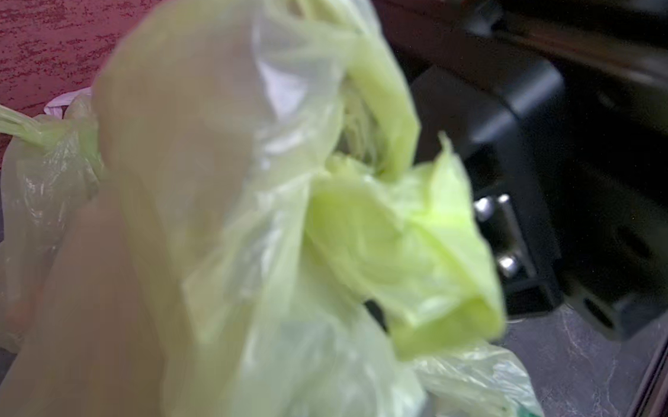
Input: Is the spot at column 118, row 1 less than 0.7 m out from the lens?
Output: yes
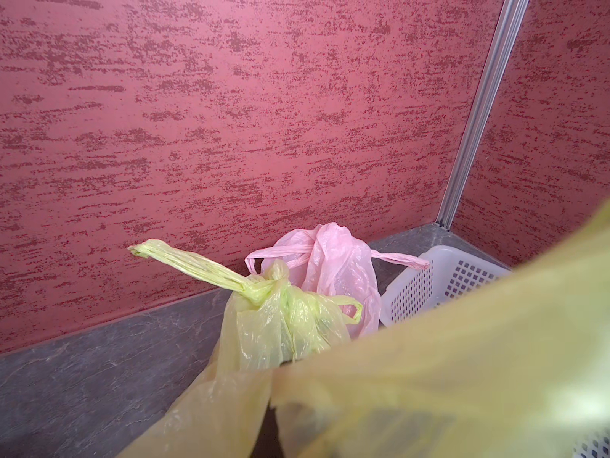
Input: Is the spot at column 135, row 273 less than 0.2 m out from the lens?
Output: no
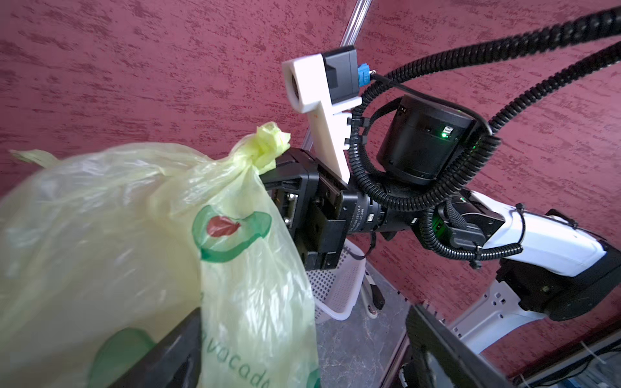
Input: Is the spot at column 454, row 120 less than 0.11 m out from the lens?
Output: no
